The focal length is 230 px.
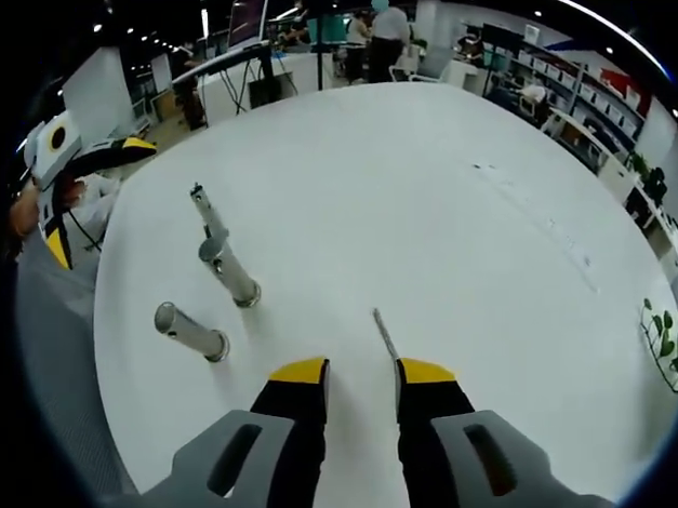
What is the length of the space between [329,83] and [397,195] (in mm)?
2054

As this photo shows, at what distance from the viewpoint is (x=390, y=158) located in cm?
28.6

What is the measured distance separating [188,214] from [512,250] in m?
0.380

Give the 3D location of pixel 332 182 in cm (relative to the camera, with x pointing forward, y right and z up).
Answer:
(25.7, -0.8, 8.3)

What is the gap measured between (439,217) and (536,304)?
0.137 metres

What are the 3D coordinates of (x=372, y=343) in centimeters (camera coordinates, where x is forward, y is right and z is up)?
(15.2, 2.3, -6.3)

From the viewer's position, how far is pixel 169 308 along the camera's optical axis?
0.332 ft

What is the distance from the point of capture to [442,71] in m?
1.320

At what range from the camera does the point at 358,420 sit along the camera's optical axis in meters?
0.120

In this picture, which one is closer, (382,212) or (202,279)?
(202,279)

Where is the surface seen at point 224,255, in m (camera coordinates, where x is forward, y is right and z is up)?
(0.125, -0.069, -0.001)

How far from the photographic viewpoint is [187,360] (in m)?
0.143

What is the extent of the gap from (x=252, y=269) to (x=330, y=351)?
0.322 ft

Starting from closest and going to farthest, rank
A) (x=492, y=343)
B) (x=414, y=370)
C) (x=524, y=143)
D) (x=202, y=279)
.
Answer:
(x=414, y=370), (x=492, y=343), (x=202, y=279), (x=524, y=143)

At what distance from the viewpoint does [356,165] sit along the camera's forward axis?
0.275m

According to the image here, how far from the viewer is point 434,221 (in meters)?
0.216

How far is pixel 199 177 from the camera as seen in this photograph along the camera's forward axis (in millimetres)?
290

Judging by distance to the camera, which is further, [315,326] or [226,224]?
[226,224]

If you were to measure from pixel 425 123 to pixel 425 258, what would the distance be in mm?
324

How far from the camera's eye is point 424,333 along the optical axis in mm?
153

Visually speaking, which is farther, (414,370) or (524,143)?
(524,143)

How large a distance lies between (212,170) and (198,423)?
12.96 inches

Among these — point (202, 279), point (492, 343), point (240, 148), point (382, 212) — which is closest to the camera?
point (492, 343)
